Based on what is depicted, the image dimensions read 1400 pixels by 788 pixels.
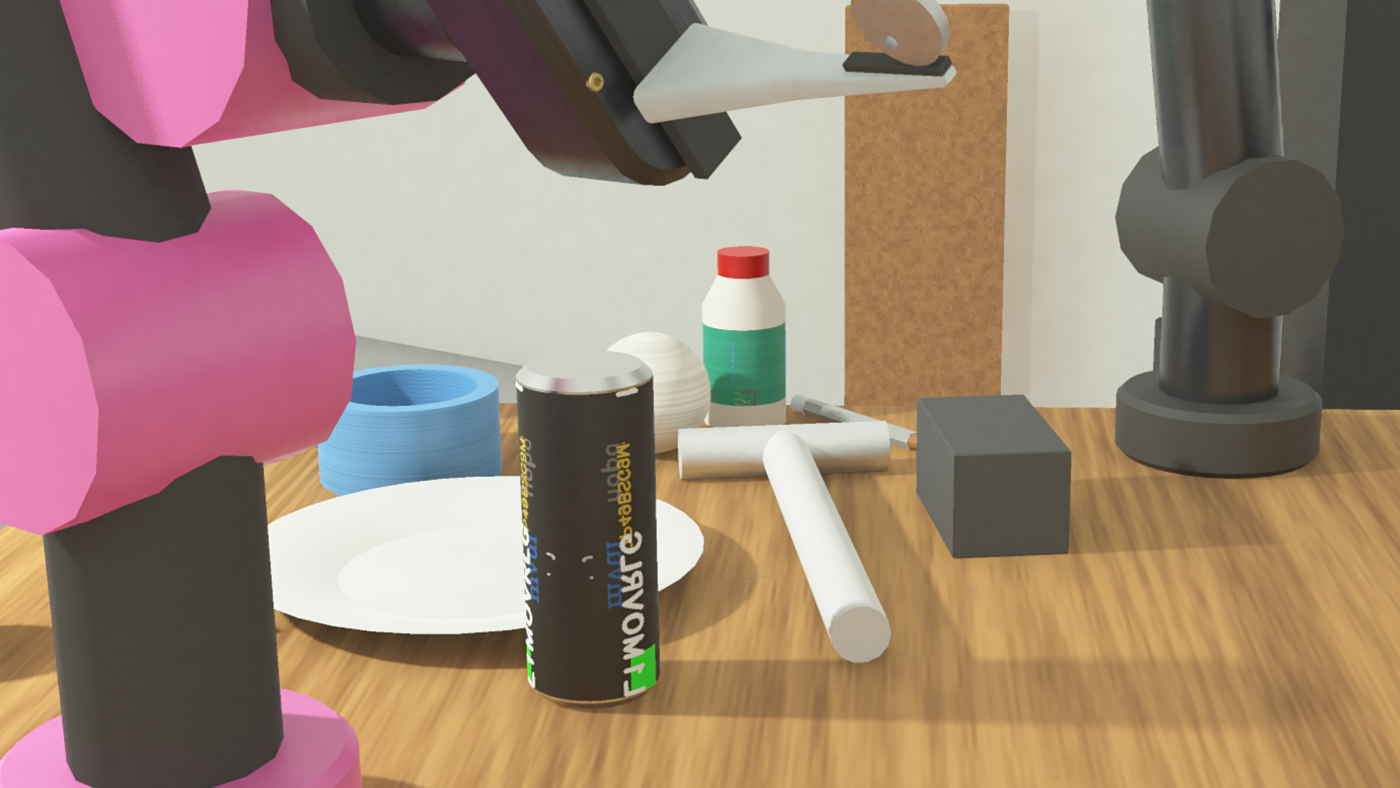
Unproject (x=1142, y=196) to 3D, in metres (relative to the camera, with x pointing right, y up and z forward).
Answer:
(0.236, 0.105, 1.109)

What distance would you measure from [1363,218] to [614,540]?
1.563 m

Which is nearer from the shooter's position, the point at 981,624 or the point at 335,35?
the point at 335,35

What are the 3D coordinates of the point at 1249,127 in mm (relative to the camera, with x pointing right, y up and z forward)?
(279, 135, 1058)

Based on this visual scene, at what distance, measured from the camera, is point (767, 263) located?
1.181 m

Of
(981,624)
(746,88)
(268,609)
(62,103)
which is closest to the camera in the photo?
(746,88)

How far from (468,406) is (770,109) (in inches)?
135.80

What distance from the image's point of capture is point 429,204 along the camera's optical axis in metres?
5.141

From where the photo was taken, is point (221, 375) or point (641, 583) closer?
point (221, 375)

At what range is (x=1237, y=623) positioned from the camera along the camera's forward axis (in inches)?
35.17

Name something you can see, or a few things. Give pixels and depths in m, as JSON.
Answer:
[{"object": "plate", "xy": [427, 557], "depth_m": 0.980}]

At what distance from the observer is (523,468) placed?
2.637 feet

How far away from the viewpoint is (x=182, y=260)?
0.639m

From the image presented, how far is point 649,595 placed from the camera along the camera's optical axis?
2.678 ft

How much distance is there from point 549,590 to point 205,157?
16.476 feet

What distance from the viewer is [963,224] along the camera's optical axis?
3946mm

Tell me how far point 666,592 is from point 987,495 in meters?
0.158

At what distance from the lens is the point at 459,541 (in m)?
1.001
